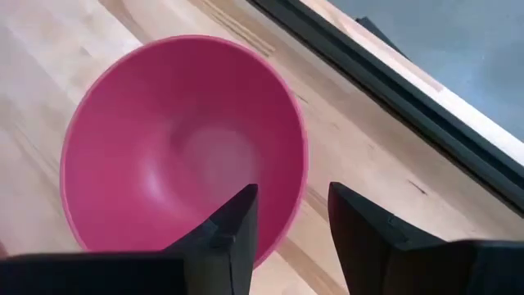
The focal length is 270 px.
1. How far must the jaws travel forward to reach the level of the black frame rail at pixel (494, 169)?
6.8 cm
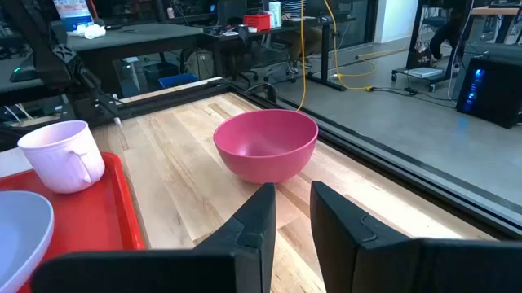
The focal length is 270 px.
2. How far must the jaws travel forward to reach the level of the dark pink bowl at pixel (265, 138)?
32.5 cm
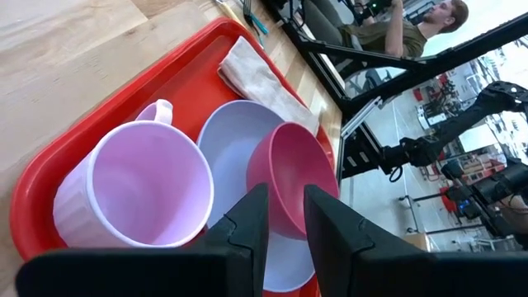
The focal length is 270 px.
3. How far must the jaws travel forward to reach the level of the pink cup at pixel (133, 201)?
10.9 cm
